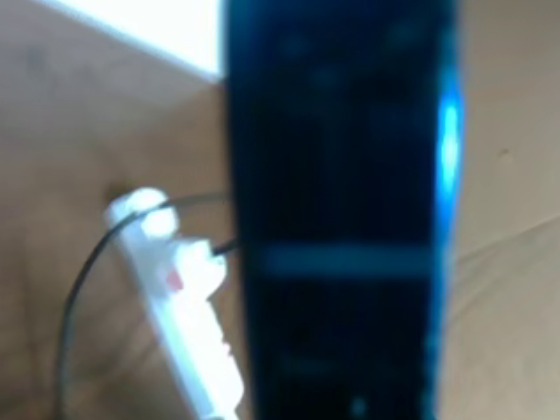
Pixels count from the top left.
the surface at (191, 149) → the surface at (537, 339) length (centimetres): 57.5
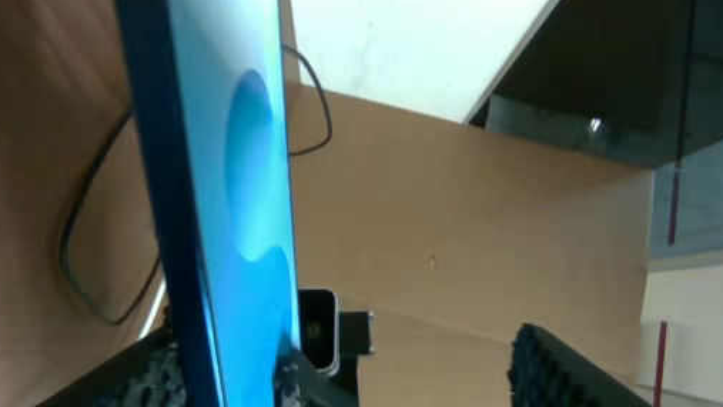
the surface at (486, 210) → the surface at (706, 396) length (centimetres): 273.5
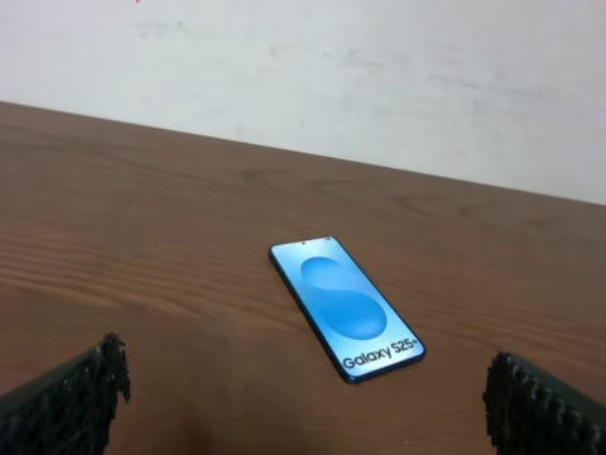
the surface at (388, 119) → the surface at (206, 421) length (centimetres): 45.5
